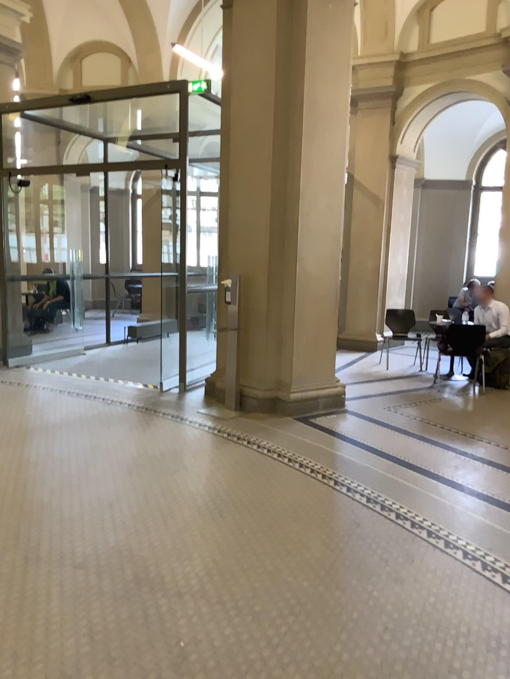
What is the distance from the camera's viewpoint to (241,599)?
2510mm

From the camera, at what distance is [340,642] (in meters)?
2.26

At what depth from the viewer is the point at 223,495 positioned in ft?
11.8

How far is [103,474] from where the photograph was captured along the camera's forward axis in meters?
3.87

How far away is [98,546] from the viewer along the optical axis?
9.62ft

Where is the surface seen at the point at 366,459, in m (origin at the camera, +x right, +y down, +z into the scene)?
(0.86, 0.94, 4.38)

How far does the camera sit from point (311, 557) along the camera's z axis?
9.47ft

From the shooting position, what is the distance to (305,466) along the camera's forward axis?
164 inches

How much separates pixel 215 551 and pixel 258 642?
701mm

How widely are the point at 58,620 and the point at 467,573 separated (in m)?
1.91

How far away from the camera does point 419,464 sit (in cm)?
428

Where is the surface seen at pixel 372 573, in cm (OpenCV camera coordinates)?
(56, 115, 275)

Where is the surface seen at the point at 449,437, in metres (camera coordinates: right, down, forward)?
(1.67, 0.87, 4.90)

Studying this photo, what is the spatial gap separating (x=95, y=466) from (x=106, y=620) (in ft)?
5.73

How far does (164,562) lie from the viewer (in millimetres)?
2797
